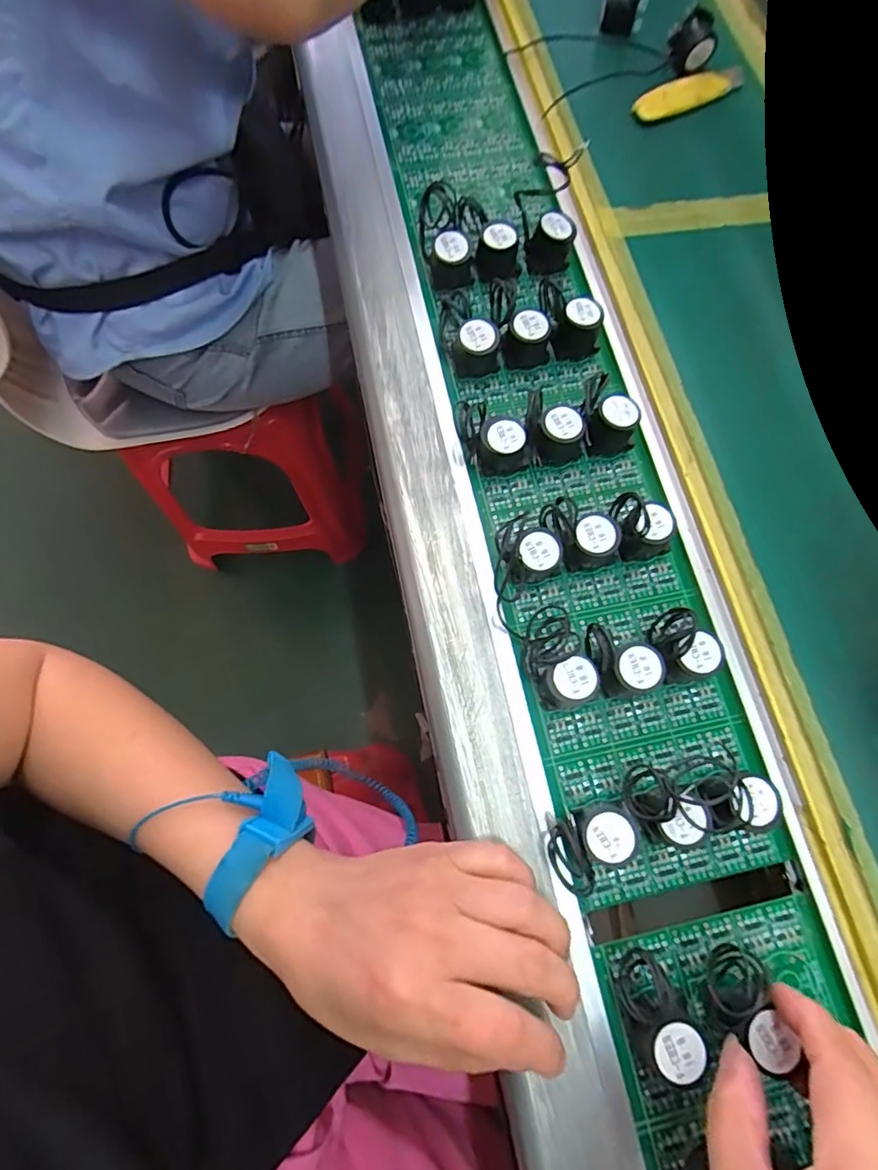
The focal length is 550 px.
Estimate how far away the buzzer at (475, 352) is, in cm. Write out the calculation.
Edge pixels: (476, 318), (475, 378)
True span parallel to the image plane ≈ 3.5 cm
Span in pixels = √((476 − 475)² + (378 − 318)²) = 60 px
Depth = focal length × true span / span in pixels = 550 × 3.5 / 60 = 32.1 cm
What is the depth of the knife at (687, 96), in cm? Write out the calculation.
Edge pixels: (631, 113), (742, 75)
True span parallel to the image plane ≈ 8.3 cm
Span in pixels = √((742 − 631)² + (113 − 75)²) = 117 px
Depth = focal length × true span / span in pixels = 550 × 8.3 / 117 = 39.0 cm
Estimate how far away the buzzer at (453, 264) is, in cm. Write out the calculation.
Edge pixels: (450, 229), (450, 291)
True span parallel to the image plane ≈ 3.8 cm
Span in pixels = 291 − 229 = 62 px
Depth = focal length × true span / span in pixels = 550 × 3.8 / 62 = 33.7 cm
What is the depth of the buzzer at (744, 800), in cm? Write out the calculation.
Edge pixels: (700, 798), (780, 798)
True span parallel to the image plane ≈ 3.8 cm
Span in pixels = 780 − 700 = 80 px
Depth = focal length × true span / span in pixels = 550 × 3.8 / 80 = 26.1 cm
